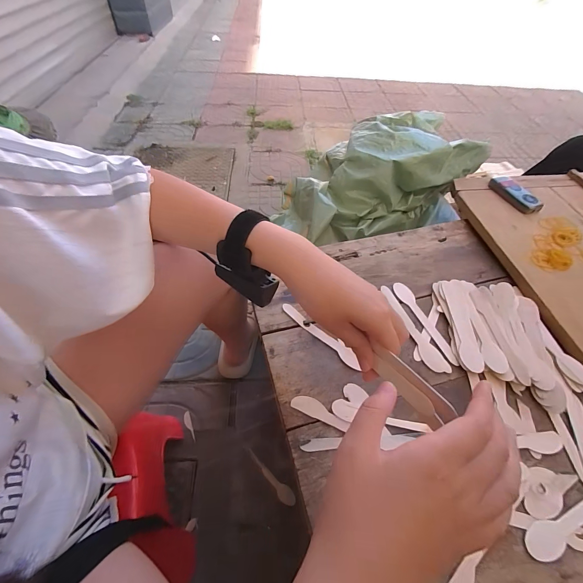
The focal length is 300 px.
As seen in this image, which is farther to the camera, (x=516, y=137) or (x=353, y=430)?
(x=516, y=137)

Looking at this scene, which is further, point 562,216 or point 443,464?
point 562,216

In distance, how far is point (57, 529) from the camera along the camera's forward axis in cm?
26.9

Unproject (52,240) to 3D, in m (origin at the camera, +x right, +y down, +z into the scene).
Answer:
(-0.175, -0.037, 0.220)

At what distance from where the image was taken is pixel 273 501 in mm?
641

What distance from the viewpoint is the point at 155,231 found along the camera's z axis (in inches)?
12.37

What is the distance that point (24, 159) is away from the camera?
207mm

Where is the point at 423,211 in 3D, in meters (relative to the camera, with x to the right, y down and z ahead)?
(0.337, -0.204, 0.767)

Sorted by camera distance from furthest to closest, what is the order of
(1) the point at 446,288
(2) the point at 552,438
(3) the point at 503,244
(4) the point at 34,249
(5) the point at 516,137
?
(5) the point at 516,137 > (3) the point at 503,244 > (1) the point at 446,288 > (2) the point at 552,438 > (4) the point at 34,249

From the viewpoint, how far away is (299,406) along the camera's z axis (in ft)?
1.217

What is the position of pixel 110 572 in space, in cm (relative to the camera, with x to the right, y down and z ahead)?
(-17.8, 27.6, 29.5)

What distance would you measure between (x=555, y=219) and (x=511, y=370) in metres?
0.394

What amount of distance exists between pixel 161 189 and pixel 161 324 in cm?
23.0

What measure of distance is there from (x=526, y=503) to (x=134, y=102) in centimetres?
250.5

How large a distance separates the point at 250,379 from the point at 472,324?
559mm

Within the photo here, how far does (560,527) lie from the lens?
0.307 meters

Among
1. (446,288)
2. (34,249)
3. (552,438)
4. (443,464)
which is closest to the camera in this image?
(443,464)

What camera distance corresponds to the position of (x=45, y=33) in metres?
1.739

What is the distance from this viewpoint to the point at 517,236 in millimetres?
561

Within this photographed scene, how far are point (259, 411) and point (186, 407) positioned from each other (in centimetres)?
18.6

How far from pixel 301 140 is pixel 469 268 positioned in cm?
150.6

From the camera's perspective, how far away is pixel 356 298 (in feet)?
0.871

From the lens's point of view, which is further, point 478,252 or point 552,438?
point 478,252
